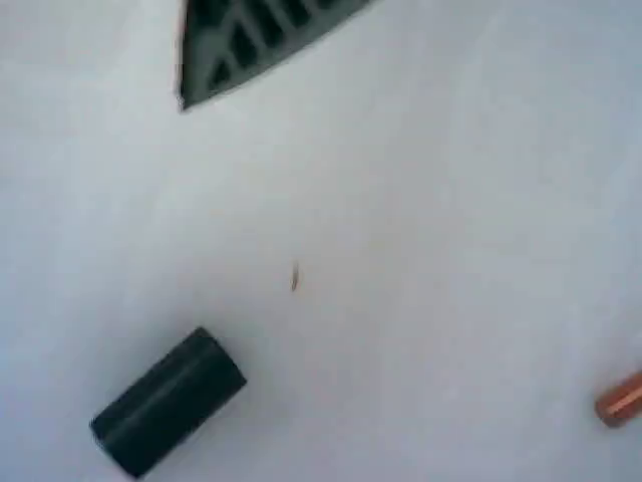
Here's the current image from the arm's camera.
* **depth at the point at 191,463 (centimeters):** 24.8
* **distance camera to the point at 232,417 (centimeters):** 25.0
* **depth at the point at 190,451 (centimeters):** 24.8
